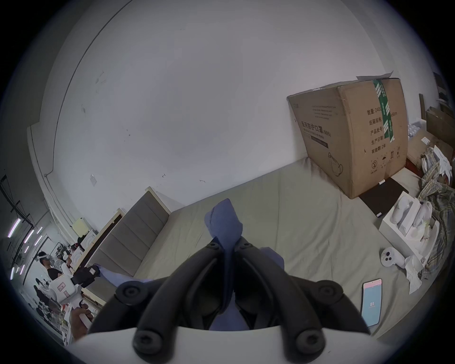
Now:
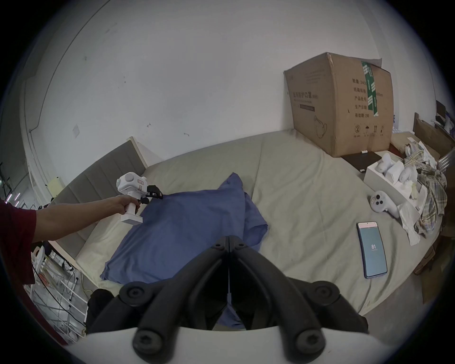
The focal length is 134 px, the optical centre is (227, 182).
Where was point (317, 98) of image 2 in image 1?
[330, 136]
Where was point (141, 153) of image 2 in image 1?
[161, 200]
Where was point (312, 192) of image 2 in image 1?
[327, 254]
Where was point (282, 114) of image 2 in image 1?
[294, 144]
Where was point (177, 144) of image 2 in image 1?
[195, 190]
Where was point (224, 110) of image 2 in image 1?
[235, 152]
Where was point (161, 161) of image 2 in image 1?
[182, 207]
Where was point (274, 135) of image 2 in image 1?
[289, 171]
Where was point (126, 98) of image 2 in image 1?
[135, 150]
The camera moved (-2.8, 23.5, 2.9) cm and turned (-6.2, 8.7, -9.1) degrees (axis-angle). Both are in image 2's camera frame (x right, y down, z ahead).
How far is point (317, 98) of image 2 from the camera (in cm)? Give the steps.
Match in image 1: (330, 136)
Lens distortion: too large to triangulate
Depth ≈ 50.8 cm
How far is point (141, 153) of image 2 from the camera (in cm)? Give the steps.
Match in image 1: (161, 200)
Lens distortion: too large to triangulate
Depth ≈ 122.6 cm
